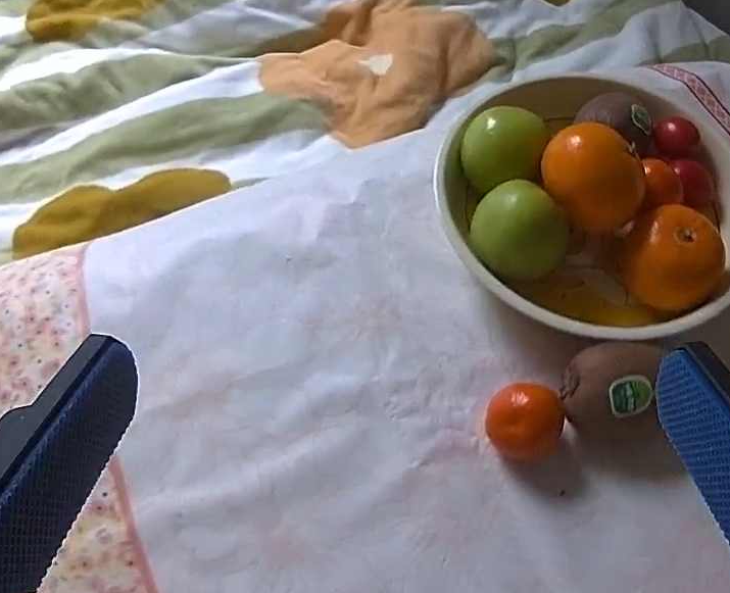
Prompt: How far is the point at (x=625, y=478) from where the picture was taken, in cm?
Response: Approximately 28.6 centimeters.

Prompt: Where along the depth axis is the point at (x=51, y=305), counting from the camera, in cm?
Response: About 35.5 centimeters from the camera.

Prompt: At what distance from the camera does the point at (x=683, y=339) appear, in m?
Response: About 0.321 meters from the camera.

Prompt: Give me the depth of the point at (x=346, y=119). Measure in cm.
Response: About 67.6 centimeters from the camera.

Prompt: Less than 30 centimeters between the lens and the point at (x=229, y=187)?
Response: No

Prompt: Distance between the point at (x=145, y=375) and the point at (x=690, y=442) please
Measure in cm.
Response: Approximately 29.4 centimeters.

